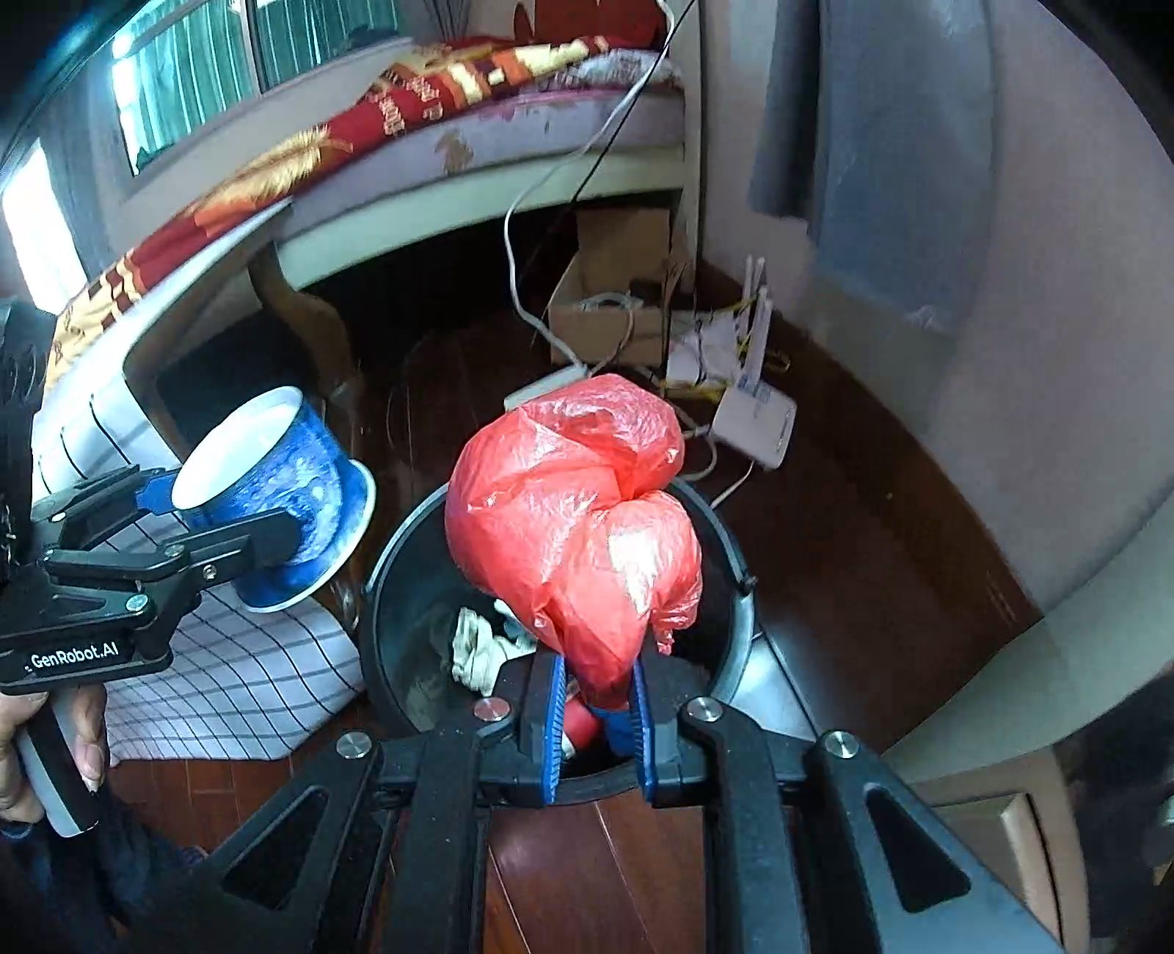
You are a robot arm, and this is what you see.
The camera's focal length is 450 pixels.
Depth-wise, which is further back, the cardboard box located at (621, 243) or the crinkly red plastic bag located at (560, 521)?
The cardboard box.

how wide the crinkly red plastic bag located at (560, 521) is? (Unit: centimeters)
Approximately 7.1 centimeters.

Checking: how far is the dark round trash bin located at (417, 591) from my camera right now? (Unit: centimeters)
Approximately 31.3 centimeters.

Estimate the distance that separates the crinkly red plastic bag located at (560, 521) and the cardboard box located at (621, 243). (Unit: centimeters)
Approximately 88.1 centimeters.

